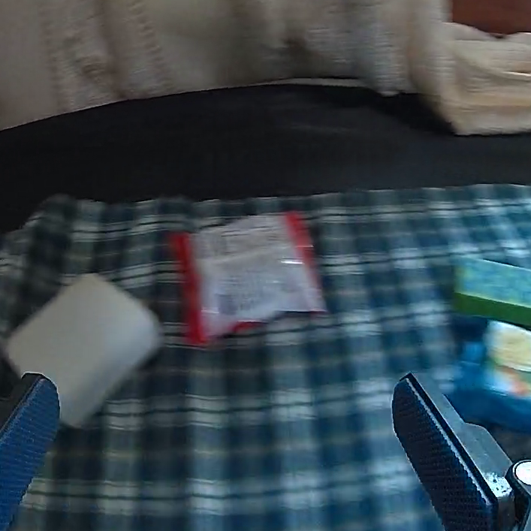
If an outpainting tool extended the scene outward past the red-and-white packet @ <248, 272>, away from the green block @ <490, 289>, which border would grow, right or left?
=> Left.
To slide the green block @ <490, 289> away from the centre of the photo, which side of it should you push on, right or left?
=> Left.
